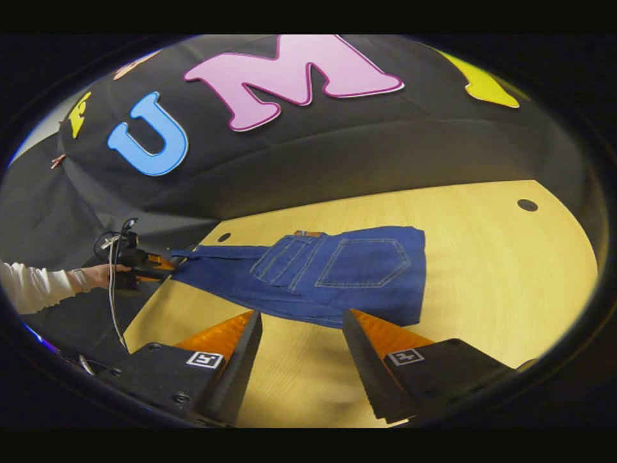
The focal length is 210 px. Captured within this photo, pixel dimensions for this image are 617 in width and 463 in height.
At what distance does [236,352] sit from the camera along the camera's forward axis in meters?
0.082

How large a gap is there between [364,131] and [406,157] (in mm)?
106

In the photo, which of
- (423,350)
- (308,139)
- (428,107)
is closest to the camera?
(423,350)

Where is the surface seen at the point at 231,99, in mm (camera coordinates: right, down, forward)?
(-140, -285, 291)

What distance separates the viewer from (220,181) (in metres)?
0.490

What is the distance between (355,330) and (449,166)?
0.418 metres

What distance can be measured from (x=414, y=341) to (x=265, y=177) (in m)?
0.464

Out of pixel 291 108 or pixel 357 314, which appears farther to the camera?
pixel 291 108

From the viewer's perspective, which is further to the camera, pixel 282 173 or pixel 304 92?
pixel 282 173

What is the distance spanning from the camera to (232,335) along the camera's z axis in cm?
9.9

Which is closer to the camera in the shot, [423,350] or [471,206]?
[423,350]

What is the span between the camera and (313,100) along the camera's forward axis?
0.287 meters

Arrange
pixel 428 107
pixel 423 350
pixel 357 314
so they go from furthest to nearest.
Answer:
pixel 428 107
pixel 357 314
pixel 423 350

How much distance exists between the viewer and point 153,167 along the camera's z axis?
44.2cm

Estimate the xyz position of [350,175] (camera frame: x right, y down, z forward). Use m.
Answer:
(0.092, -0.138, 0.423)

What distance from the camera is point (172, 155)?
412mm

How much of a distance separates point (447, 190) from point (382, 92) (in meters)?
0.269

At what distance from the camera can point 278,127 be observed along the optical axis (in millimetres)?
342

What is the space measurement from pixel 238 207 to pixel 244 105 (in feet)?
1.117

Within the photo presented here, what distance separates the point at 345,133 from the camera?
13.24 inches

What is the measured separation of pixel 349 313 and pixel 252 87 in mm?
404

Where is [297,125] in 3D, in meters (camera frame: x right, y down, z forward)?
(-0.017, -0.224, 0.336)

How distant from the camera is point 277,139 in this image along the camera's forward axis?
0.367 metres
